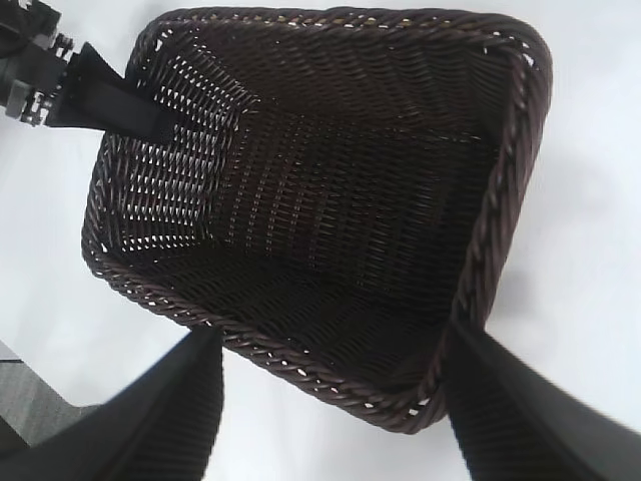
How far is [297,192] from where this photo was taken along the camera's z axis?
0.41 metres

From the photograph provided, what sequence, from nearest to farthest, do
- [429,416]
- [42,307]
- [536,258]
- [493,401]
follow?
[493,401], [429,416], [536,258], [42,307]

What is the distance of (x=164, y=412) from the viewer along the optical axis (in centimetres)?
8.1

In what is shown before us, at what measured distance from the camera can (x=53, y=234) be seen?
22.46 inches

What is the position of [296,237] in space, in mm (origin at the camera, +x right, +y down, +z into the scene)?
(-25, 6, 398)

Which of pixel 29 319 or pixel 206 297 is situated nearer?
pixel 206 297

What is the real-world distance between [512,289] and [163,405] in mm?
266

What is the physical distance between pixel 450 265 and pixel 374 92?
0.13 meters

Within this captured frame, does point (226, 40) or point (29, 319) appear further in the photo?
point (29, 319)

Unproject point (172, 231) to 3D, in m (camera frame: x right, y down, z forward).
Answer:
(-0.130, 0.002, 0.417)

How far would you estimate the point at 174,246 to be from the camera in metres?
0.42

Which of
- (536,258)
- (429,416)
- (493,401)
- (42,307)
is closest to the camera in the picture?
(493,401)

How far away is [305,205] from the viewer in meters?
0.40

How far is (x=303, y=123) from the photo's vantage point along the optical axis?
1.386 ft

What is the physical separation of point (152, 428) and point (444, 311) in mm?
276

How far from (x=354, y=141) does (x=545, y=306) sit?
0.18m

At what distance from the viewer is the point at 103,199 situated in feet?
1.24

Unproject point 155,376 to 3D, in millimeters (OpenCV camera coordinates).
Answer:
(-31, 26, 90)

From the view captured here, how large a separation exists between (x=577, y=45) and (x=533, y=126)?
0.478 ft

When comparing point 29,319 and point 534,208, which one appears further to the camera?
point 29,319

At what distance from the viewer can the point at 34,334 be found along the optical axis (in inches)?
21.61

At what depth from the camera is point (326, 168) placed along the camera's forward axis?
0.40 metres

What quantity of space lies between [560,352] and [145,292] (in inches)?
10.00
